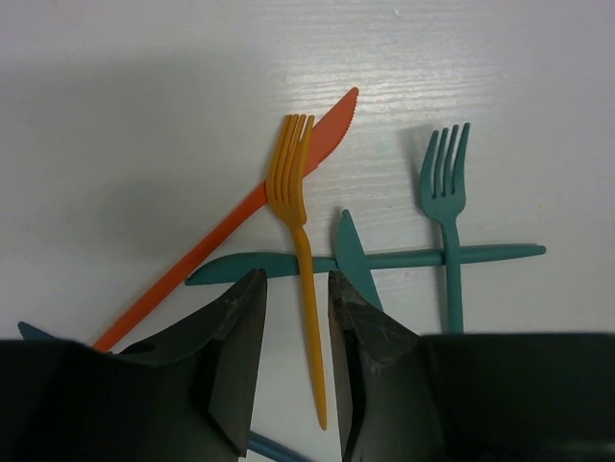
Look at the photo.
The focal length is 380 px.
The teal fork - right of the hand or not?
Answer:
Yes
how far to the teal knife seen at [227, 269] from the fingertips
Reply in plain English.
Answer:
My estimate: 45 millimetres.
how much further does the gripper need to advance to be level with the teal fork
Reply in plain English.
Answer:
Something like 51 millimetres.
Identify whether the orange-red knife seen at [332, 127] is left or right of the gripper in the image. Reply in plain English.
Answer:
right
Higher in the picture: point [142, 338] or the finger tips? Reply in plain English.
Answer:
The finger tips are higher in the picture.
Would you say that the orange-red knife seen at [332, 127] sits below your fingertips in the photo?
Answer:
No.
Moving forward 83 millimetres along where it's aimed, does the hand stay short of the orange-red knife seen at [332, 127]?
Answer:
No
